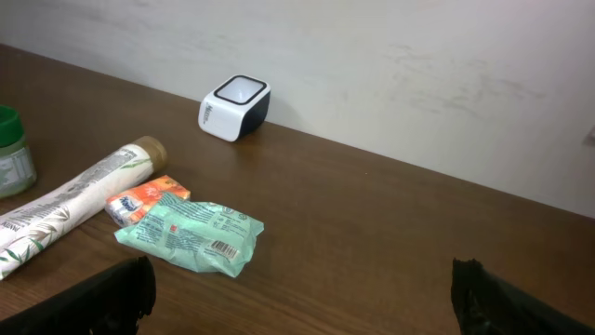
Taking the camera as the origin, where is the green-lidded jar? Express it as x, y, z in inches along x right, y down, z forward.
[-11.7, 0.2, 12.6]

Report x, y, z in inches for the cream tube, relative to the camera, with axes x right, y down, z forward.
[-9.1, 1.9, 10.7]

how far is the pale green packet from the camera along each axis (x right, y down, z forward)? give three numbers in inches.
[-3.7, 2.6, 11.4]

